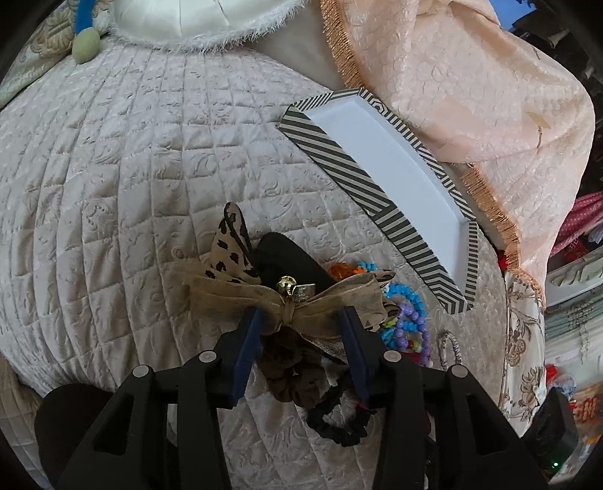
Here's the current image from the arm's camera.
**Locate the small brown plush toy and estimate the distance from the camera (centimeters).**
can't see any small brown plush toy

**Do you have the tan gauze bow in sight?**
yes

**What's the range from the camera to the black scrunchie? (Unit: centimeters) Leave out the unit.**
14.4

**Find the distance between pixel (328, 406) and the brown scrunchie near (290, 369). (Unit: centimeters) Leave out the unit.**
3.9

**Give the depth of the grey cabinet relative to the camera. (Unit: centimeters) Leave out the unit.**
not in view

